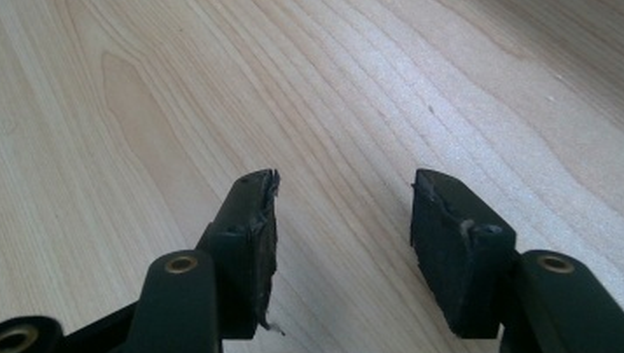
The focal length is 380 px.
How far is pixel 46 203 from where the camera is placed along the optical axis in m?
0.187

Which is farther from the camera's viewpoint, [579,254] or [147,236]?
[147,236]

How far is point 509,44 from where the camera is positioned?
0.431 ft

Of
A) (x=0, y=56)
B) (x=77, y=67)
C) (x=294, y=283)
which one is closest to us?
(x=294, y=283)

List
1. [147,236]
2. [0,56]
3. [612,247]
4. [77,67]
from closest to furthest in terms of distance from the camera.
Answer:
[612,247]
[147,236]
[77,67]
[0,56]

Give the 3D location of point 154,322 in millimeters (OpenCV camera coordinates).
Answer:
(-23, 22, 56)

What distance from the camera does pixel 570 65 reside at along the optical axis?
0.404 feet

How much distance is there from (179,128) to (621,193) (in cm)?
16.4

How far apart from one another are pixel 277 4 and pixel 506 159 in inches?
4.55

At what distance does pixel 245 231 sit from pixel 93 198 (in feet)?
0.449

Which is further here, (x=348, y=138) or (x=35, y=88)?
(x=35, y=88)

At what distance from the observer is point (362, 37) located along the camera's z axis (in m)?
0.151

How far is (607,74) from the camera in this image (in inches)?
4.69

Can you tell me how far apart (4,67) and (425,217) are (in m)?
0.260

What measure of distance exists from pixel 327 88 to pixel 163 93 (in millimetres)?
81

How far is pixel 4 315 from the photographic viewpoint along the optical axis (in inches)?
7.05

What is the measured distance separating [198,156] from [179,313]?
11.3cm

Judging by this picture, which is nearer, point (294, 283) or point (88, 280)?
point (294, 283)

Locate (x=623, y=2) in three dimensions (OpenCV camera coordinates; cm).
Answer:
(10.1, -5.7, 12.3)

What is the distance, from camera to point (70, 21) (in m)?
0.215

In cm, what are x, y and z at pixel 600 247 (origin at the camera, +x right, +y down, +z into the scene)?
(8.4, 2.1, 10.9)

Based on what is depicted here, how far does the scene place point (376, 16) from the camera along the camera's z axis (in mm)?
151

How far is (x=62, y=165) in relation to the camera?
190 millimetres
